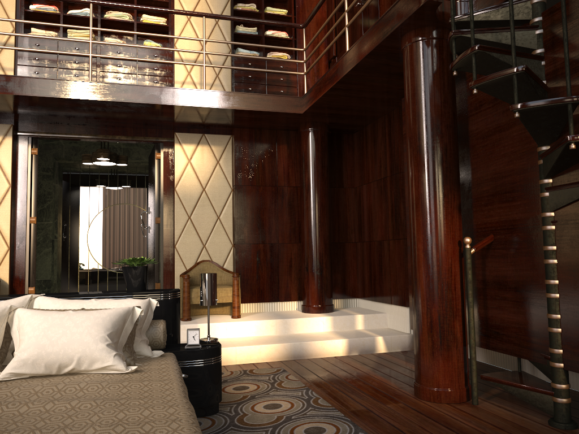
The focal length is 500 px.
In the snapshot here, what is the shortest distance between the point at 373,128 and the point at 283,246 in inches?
60.5

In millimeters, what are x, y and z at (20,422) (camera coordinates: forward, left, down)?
(1457, 783, 597)

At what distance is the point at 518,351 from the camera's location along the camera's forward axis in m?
2.71

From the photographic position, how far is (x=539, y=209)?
2.57m

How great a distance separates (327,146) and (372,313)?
1.75 meters

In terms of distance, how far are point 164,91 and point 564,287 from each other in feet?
11.4

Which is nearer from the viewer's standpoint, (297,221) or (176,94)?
(176,94)

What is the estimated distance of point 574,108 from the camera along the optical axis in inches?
86.2

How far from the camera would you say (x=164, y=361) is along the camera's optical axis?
2285 mm

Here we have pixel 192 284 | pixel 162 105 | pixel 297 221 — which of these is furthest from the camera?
pixel 297 221

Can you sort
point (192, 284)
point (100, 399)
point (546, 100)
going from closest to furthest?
point (100, 399), point (546, 100), point (192, 284)

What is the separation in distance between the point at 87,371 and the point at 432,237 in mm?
1942

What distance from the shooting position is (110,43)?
14.3ft

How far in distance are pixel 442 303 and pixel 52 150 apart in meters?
5.33

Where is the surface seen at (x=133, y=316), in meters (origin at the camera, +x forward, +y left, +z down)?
(2.30, 0.71, 0.45)

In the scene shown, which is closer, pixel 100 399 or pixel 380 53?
pixel 100 399

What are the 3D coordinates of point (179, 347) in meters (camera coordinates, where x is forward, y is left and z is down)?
(2.73, 0.60, 0.71)

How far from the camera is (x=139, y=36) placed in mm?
5511

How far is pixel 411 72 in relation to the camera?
3.06 m

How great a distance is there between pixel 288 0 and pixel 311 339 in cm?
399

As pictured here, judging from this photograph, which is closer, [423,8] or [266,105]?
[423,8]

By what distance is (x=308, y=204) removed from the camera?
16.6ft

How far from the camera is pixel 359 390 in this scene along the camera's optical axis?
315 centimetres
